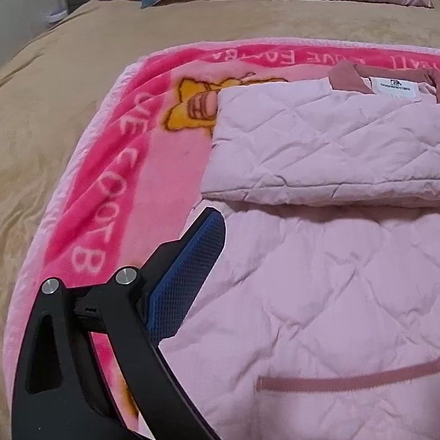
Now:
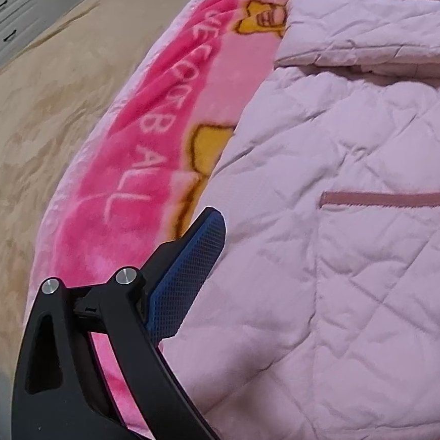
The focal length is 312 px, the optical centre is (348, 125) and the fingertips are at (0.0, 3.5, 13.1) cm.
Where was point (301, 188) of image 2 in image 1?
[238, 373]
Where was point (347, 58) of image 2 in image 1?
[278, 198]
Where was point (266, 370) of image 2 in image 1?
out of view
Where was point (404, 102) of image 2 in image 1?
[343, 255]
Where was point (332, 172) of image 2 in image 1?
[266, 353]
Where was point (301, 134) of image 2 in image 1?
[232, 304]
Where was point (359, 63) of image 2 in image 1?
[292, 203]
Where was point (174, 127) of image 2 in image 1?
[105, 269]
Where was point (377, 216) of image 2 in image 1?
[313, 403]
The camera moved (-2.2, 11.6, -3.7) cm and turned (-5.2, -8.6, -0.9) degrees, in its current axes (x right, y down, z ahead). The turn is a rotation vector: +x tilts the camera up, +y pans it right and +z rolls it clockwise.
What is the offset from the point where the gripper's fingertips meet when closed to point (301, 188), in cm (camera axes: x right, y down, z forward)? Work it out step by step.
Same point in image 1: (238, 373)
Lens distortion: too large to triangulate
Depth by eye ≈ 22.3 cm
Right of the camera ≈ -3.5 cm
Down from the camera ≈ 4.6 cm
Offset = (right, down, depth) − fingertips = (-3.5, 4.6, 22.3) − (0.0, 3.5, 13.1) = (-3.5, 1.1, 9.2) cm
Would closing now pinch that exact spot? no
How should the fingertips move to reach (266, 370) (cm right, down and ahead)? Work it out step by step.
Same point in image 1: out of view, so can't triangulate
Depth by eye ≈ 12.9 cm
Right of the camera ≈ -4.6 cm
Down from the camera ≈ 13.6 cm
Offset = (right, down, depth) − fingertips = (-4.6, 13.6, 12.9) − (0.0, 3.5, 13.1) = (-4.6, 10.1, -0.2) cm
Would closing now pinch that exact spot? no
